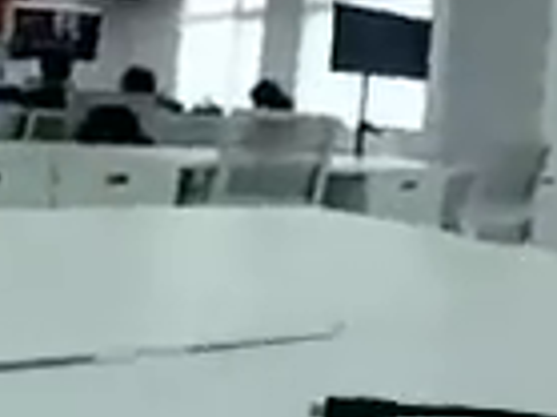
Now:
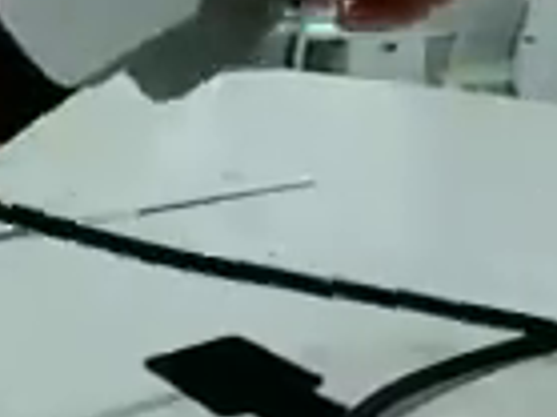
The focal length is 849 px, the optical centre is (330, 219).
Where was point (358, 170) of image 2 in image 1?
[393, 319]
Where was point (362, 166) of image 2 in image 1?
[397, 315]
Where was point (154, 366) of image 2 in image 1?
out of view
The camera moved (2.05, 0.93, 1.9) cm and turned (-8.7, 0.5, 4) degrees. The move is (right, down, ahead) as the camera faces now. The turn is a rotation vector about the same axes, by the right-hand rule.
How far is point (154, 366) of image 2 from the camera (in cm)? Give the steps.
In image 1: out of view, so can't triangulate
Depth ≈ 24.7 cm
